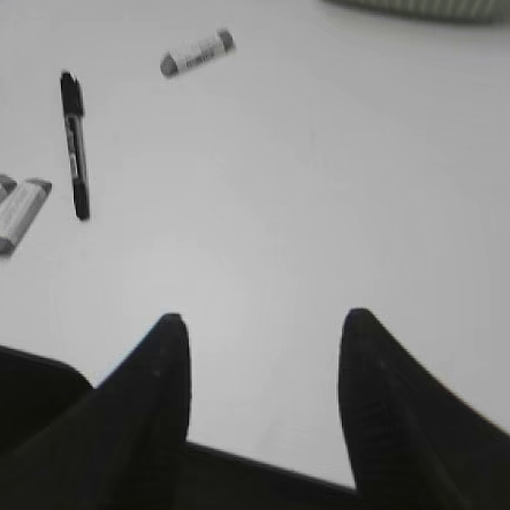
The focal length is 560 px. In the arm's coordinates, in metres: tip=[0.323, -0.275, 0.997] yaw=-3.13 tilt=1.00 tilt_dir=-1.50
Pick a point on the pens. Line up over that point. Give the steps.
Pens: pixel (75, 159)
Spot straight below the gripper: (300, 502)
Offset right in the picture ≈ -0.151 m
Offset up in the picture ≈ 0.229 m
Picture right, in the arm's axes = (cos(yaw), sin(yaw)) = (cos(-3.13), sin(-3.13)) = (-1.000, -0.012)
Picture up, in the arm's axes = (-sin(yaw), cos(yaw)) = (0.012, -1.000)
Move = offset right × picture right + offset up × picture up = -0.151 × (-1.000, -0.012) + 0.229 × (0.012, -1.000) = (0.154, -0.227) m
New position = tip + move = (0.323, -0.275) + (0.154, -0.227) = (0.477, -0.502) m
Distance to move = √(0.154² + (-0.227)²) = 0.274 m
Lined up before moving (within 0.02 m)? 0.274 ≥ 0.02, so no
